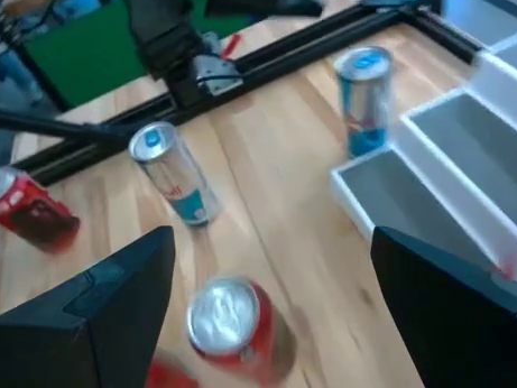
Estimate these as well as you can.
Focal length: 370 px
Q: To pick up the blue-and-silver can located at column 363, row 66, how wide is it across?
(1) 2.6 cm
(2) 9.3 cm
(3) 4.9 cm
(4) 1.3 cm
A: (3) 4.9 cm
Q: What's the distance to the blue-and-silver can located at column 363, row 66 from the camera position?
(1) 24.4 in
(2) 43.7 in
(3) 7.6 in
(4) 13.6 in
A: (4) 13.6 in
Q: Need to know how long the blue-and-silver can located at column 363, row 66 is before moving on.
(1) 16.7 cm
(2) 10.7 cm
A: (2) 10.7 cm
